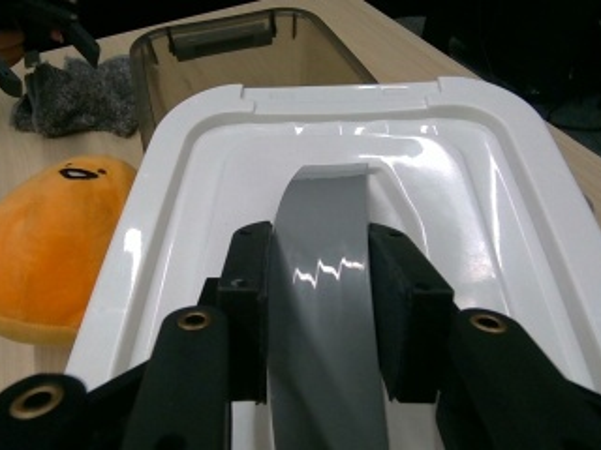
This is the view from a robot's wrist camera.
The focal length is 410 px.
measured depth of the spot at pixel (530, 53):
1555 mm
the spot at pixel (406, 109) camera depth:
187 mm
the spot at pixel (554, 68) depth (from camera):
1545 mm
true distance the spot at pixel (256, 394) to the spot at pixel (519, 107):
173 mm
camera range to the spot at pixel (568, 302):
116 mm
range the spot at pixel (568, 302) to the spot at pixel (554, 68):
1769 mm
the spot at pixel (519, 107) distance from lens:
185 mm
